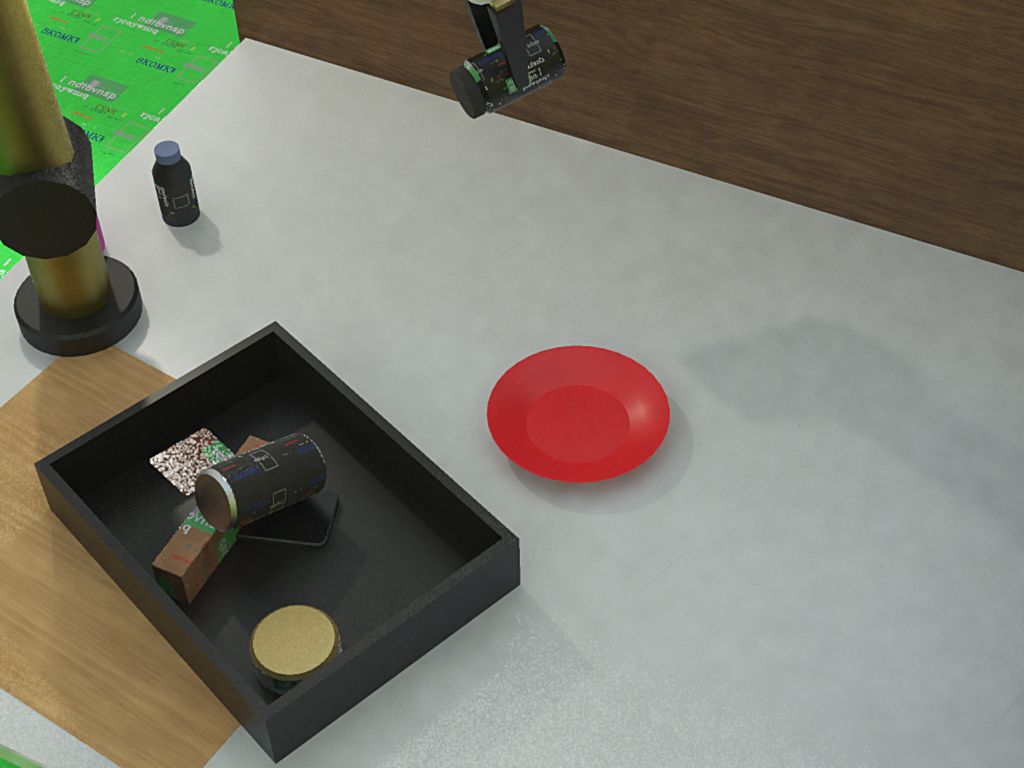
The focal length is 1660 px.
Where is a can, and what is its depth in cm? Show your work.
Pixel: (292, 646)
Edges: (254, 669), (329, 616)
Span in pixels = sqrt((329 - 254)^2 + (669 - 616)^2) = 92 px
Actual span ≈ 8.6 cm
Depth = focal length * actual span / span in pixels = 1660 * 8.6 / 92 = 155.2 cm
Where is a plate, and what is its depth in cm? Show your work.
Pixel: (578, 414)
Edges: (486, 414), (669, 414)
Span in pixels = 669 - 486 = 183 px
Actual span ≈ 19.6 cm
Depth = focal length * actual span / span in pixels = 1660 * 19.6 / 183 = 177.8 cm
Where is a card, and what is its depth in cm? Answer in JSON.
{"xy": [190, 459], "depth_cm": 167.0}
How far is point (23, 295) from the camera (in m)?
1.90
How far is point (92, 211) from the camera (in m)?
1.74
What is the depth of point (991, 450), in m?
1.76
